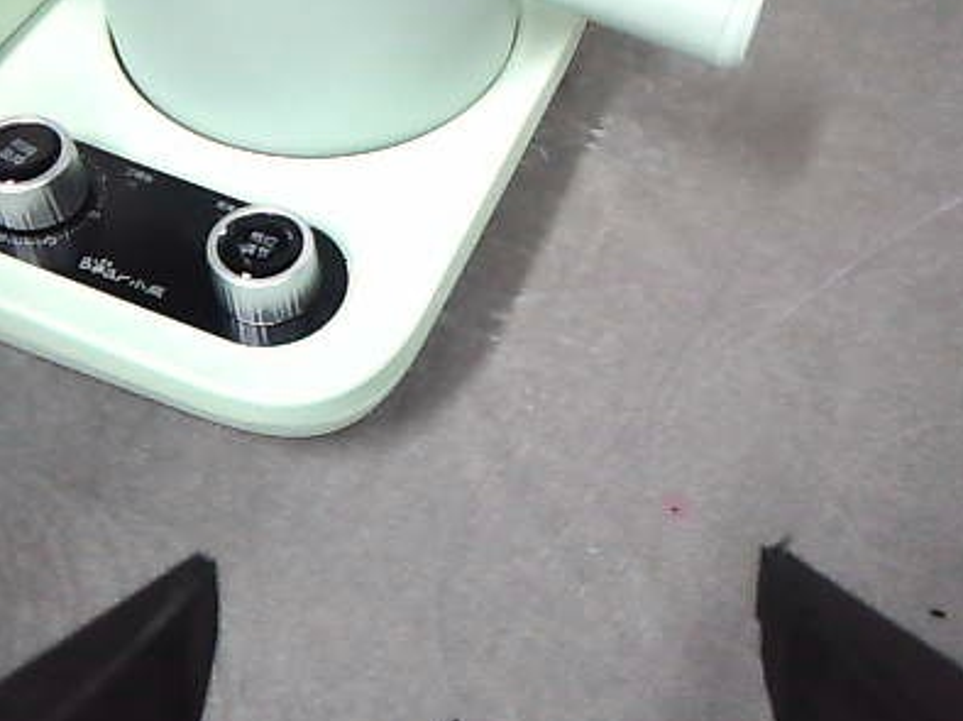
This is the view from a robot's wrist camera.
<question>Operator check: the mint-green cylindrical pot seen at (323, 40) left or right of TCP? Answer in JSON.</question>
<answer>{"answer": "left"}</answer>
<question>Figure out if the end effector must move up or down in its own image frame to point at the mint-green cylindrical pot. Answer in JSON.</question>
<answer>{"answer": "up"}</answer>
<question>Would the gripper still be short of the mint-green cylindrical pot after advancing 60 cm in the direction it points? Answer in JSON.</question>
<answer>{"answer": false}</answer>
